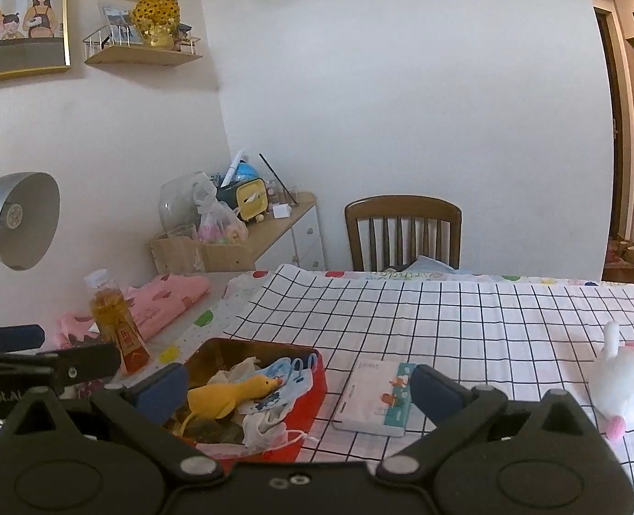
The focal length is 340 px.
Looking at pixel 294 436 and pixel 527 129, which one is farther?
pixel 527 129

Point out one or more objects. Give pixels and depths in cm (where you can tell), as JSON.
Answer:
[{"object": "yellow plush duck", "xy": [225, 395], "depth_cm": 35.2}, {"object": "orange drink bottle", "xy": [117, 328], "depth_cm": 48.8}, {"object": "table", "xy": [469, 314], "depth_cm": 53.7}, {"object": "white plush bunny", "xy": [625, 386]}, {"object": "red tin box", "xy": [306, 399], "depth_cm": 36.3}, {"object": "tissue pack", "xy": [374, 399], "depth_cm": 37.5}]

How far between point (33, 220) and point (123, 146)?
0.581 meters

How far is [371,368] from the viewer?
433mm

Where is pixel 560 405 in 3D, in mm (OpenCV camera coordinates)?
(67, 38, 69)

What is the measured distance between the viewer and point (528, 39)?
35.10 inches

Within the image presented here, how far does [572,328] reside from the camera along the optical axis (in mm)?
441

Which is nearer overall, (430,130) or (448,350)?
(448,350)

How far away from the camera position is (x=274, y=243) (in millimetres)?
998

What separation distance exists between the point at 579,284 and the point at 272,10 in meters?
1.384

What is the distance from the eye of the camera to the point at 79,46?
638 mm

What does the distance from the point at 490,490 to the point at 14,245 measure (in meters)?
0.534

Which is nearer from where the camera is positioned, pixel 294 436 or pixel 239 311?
pixel 294 436

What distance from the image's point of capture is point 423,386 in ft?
0.366

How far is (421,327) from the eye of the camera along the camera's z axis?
0.531 meters

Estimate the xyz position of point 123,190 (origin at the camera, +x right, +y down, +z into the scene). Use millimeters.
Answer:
(-551, -204, 860)

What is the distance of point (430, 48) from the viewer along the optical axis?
3.394ft

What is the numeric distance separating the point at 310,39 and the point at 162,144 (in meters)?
0.684
